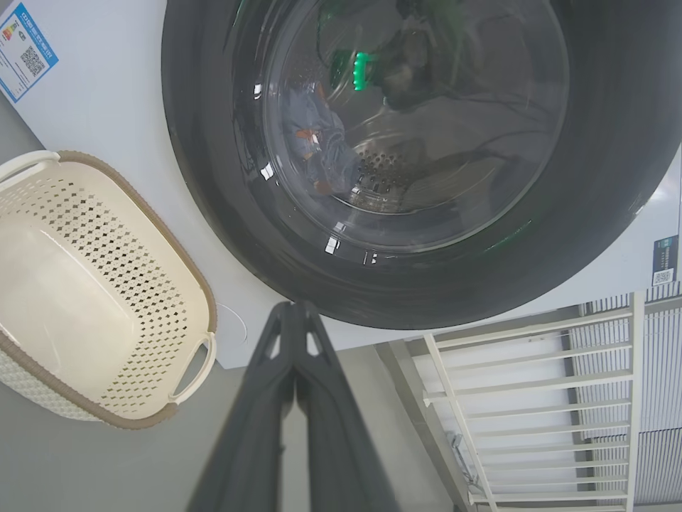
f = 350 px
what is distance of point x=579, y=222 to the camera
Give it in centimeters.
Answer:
around 34.1cm
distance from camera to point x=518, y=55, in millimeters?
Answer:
around 298mm
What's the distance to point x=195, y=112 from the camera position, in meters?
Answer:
around 0.319m
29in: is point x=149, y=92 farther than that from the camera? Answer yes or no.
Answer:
no
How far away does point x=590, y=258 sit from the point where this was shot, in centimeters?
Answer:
around 35.1cm
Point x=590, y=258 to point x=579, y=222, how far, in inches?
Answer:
around 1.5in
